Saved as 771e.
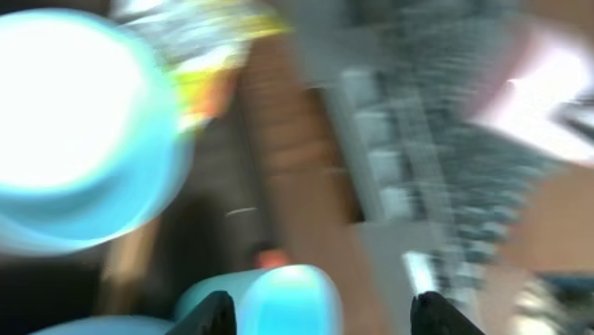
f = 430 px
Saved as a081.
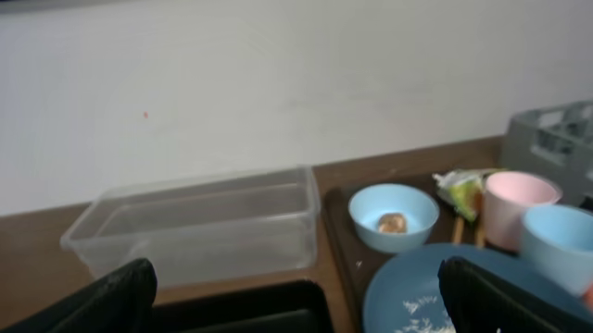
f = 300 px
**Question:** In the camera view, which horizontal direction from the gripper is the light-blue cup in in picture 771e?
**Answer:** left

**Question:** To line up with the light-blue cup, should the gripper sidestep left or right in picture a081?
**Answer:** right

